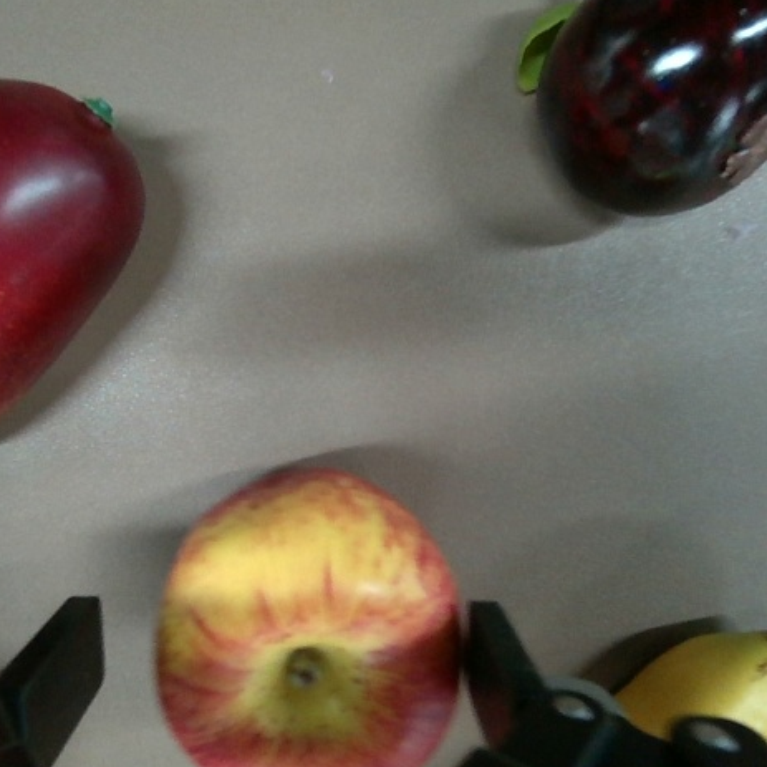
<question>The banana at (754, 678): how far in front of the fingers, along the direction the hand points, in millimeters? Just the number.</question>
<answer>8</answer>
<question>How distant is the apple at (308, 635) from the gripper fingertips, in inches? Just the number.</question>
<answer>1.4</answer>
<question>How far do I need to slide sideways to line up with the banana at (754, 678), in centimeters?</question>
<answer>12.8 right</answer>
